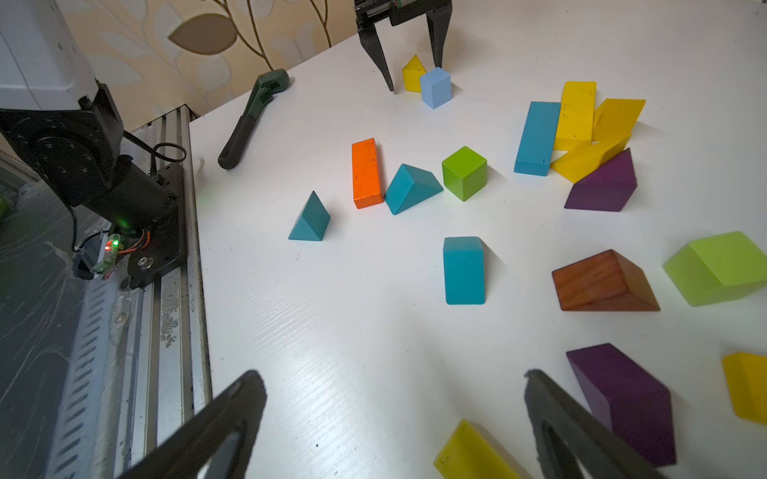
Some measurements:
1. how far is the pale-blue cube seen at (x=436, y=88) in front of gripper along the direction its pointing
31.7 cm.
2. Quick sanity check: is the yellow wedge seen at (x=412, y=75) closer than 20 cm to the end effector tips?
No.
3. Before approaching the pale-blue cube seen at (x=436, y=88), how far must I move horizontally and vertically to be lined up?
Right 5.5 cm, up 9.1 cm.
